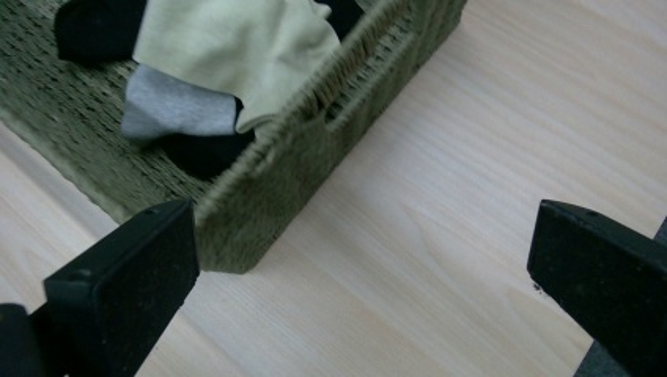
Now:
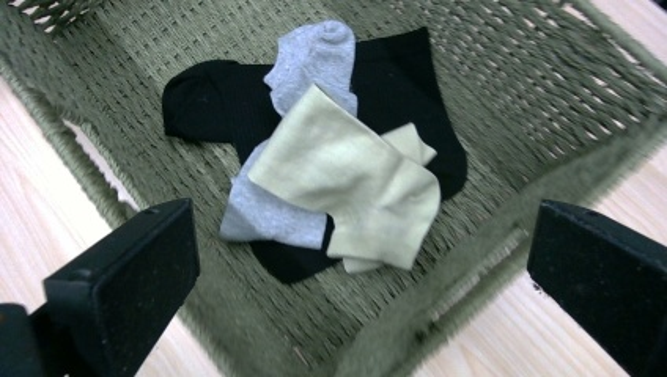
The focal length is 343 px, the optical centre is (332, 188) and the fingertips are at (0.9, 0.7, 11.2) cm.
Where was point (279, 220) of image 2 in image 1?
[182, 108]
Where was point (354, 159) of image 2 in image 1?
[233, 7]
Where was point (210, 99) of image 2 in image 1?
[104, 20]
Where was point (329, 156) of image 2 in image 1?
[208, 12]
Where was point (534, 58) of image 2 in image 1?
out of view
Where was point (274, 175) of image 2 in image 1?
[159, 49]
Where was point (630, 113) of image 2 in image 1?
out of view
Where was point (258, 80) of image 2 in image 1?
out of view
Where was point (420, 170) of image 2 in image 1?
[310, 16]
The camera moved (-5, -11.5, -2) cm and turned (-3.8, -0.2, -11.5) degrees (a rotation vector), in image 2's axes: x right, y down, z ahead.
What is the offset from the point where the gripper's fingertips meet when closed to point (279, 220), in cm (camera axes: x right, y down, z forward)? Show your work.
Same point in image 1: (182, 108)
Lens distortion: small
Without the rotation = (182, 108) rotated by (3.8, 0.2, 11.5) degrees = (202, 55)
Parallax in y = 55 − 220 = -165 px
Pixels from centre = 55 − 188 = -133 px
Depth = (focal length × move down − pixels from centre × move ahead) ÷ parallax = (343 × (-11.5) − (-133) × (-2)) ÷ (-165) = (-3944.5 − 266) ÷ (-165) = -4210.5 ÷ (-165) = 25.5 cm
Right of the camera = (x − centre x) × depth ÷ focal length = (279 − 332) × 25.5 ÷ 343 = -3.9 cm
Down from the camera = (y − centre y) × depth ÷ focal length = (220 − 188) × 25.5 ÷ 343 = 2.4 cm
Offset = (right, down, depth) − fingertips = (-3.9, 2.4, 25.5) − (0.9, 0.7, 11.2) = (-4.8, 1.7, 14.3) cm
Is that point where the fingertips would close? no
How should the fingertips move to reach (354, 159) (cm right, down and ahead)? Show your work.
Same point in image 1: (233, 7)
Lens distortion: small
Without the rotation = (233, 7) rotated by (3.8, 0.2, 11.5) degrees = (272, -40)
Parallax in y = -40 − 159 = -199 px
Pixels from centre = -40 − 188 = -228 px
Depth = (focal length × move down − pixels from centre × move ahead) ÷ parallax = (343 × (-11.5) − (-228) × (-2)) ÷ (-199) = (-3944.5 − 456) ÷ (-199) = -4400.5 ÷ (-199) = 22.1 cm
Right of the camera = (x − centre x) × depth ÷ focal length = (354 − 332) × 22.1 ÷ 343 = 1.4 cm
Down from the camera = (y − centre y) × depth ÷ focal length = (159 − 188) × 22.1 ÷ 343 = -1.9 cm
Offset = (right, down, depth) − fingertips = (1.4, -1.9, 22.1) − (0.9, 0.7, 11.2) = (0.5, -2.6, 10.9) cm
Is that point where the fingertips would close? no
